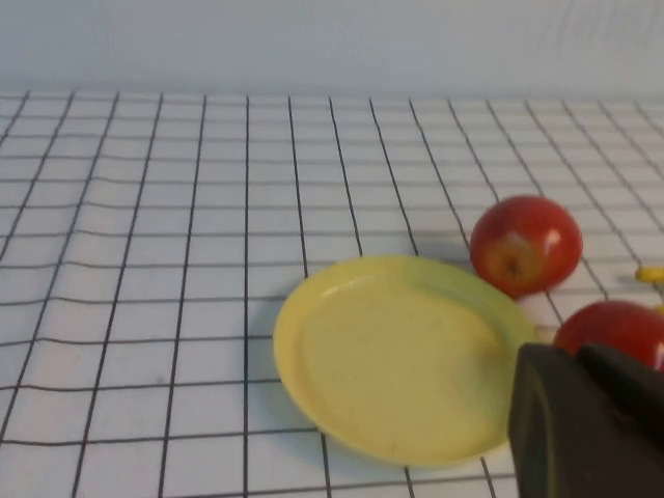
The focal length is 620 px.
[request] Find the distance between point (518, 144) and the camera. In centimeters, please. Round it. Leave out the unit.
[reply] 70
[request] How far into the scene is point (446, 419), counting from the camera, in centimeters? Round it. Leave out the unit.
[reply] 41
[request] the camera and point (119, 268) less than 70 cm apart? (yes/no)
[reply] yes
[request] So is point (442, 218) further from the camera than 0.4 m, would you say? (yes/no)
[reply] yes
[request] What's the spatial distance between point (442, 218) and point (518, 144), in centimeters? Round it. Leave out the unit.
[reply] 18
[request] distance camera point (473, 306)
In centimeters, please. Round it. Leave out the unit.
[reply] 48
